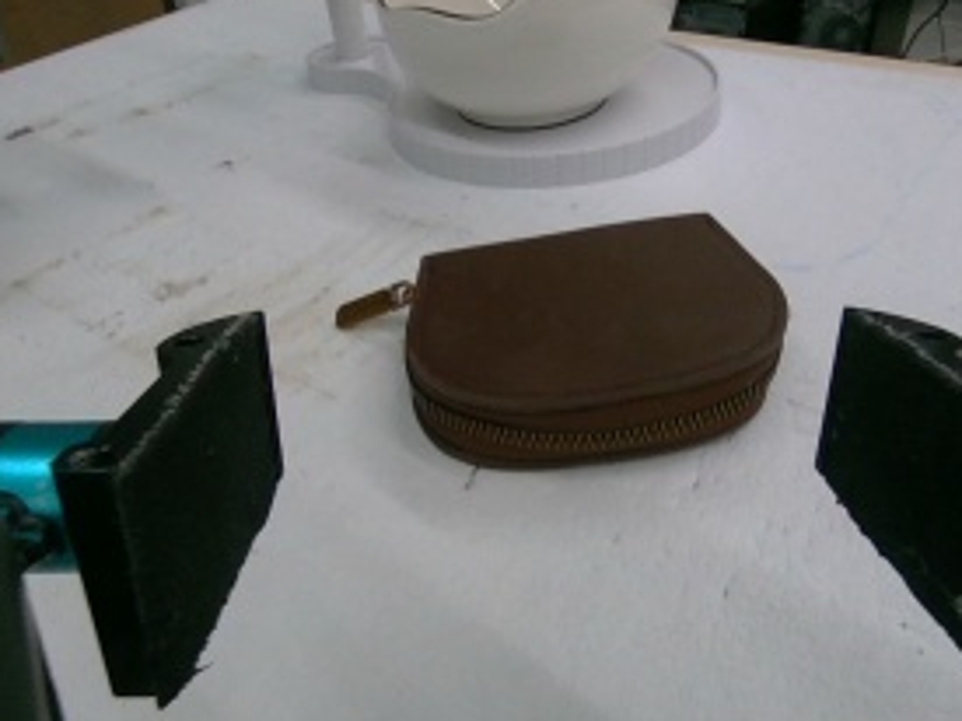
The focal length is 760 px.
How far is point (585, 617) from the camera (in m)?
0.173
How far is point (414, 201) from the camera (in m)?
0.332
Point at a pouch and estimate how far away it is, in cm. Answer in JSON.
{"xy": [596, 337], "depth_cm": 20.6}
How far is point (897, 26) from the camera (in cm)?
161.2
